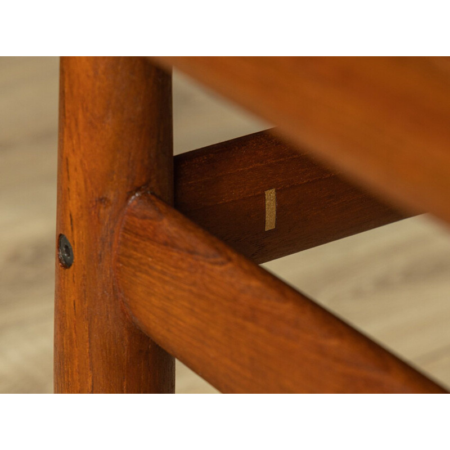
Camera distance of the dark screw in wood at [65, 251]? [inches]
Looks like 16.4 inches.

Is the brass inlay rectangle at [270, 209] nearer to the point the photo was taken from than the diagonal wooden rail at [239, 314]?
No.

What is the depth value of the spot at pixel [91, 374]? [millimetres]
Somewhere near 419 millimetres.

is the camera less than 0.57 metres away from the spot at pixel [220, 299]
Yes.

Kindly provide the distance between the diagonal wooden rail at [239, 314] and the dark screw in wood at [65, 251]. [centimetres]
8.5 centimetres or so.

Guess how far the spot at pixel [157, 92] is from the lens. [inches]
Roughly 15.1 inches from the viewpoint.

